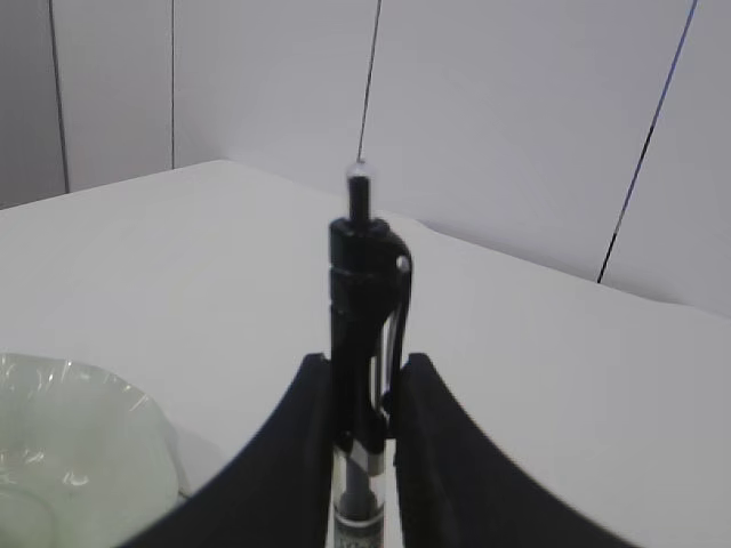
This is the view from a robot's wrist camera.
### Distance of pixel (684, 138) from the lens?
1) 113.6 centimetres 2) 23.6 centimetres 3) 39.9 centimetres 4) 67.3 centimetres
4) 67.3 centimetres

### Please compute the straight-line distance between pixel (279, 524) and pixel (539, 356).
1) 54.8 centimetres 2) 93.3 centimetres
1) 54.8 centimetres

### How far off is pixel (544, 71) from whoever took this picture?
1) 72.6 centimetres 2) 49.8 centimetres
1) 72.6 centimetres

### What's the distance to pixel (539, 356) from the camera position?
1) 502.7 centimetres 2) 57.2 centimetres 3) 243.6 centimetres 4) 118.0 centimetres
2) 57.2 centimetres

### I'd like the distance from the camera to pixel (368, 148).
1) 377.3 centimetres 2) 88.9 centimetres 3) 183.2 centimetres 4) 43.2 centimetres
2) 88.9 centimetres

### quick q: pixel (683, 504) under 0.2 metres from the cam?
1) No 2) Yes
1) No

